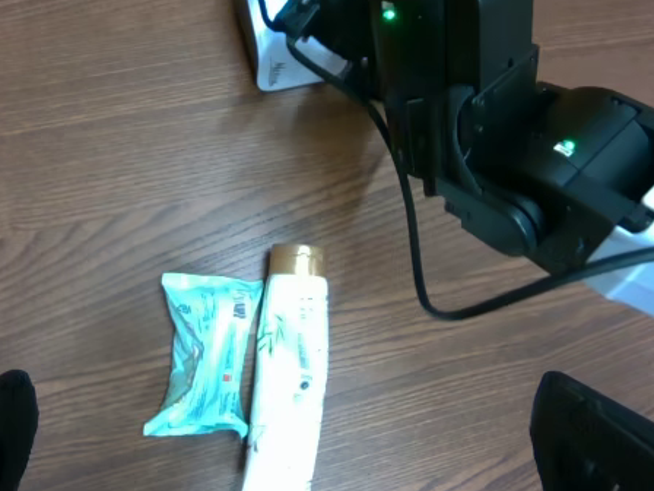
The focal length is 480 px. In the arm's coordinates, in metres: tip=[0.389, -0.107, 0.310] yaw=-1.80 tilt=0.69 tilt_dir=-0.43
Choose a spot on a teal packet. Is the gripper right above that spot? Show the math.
Teal packet: at (210, 301)
Spot straight below the gripper: (214, 353)
Offset right in the picture: about -0.004 m
Offset up in the picture: about 0.040 m
Picture right, in the arm's axes = (cos(yaw), sin(yaw)) = (cos(-1.80), sin(-1.80)) = (-0.227, -0.974)
Picture up, in the arm's axes = (-sin(yaw), cos(yaw)) = (0.974, -0.227)
Move = offset right * picture right + offset up * picture up = -0.004 * (-0.227, -0.974) + 0.040 * (0.974, -0.227) = (0.040, -0.005) m
Target = tip + move = (0.389, -0.107) + (0.040, -0.005) = (0.429, -0.112) m
Distance to move = sqrt(0.040^2 + (-0.005)^2) = 0.040 m
Lined up (within 0.02 m)? 0.040 >= 0.02, so no
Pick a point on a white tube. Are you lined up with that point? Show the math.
White tube: at (292, 325)
Spot straight below the gripper: (214, 353)
Offset right in the picture: about 0.060 m
Offset up in the picture: about 0.022 m
Picture right, in the arm's axes = (cos(yaw), sin(yaw)) = (cos(-1.80), sin(-1.80)) = (-0.227, -0.974)
Picture up, in the arm's axes = (-sin(yaw), cos(yaw)) = (0.974, -0.227)
Move = offset right * picture right + offset up * picture up = 0.060 * (-0.227, -0.974) + 0.022 * (0.974, -0.227) = (0.008, -0.063) m
Target = tip + move = (0.389, -0.107) + (0.008, -0.063) = (0.397, -0.170) m
Distance to move = sqrt(0.008^2 + (-0.063)^2) = 0.064 m
Lined up (within 0.02 m)? 0.064 >= 0.02, so no
